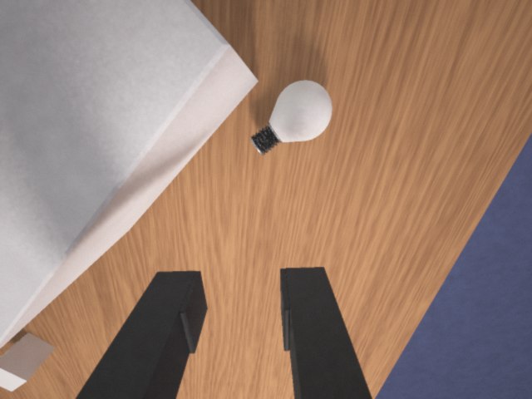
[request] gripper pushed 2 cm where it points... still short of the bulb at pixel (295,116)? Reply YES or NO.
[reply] YES.
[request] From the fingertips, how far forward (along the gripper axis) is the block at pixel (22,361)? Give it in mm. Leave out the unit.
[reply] 60
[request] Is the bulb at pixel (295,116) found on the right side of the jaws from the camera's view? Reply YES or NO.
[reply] YES.
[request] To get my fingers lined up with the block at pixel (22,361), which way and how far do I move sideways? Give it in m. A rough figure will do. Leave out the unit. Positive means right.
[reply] -0.20
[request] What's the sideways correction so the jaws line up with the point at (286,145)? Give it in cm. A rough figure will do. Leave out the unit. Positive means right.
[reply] 2
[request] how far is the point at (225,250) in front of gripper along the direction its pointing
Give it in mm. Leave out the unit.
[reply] 70
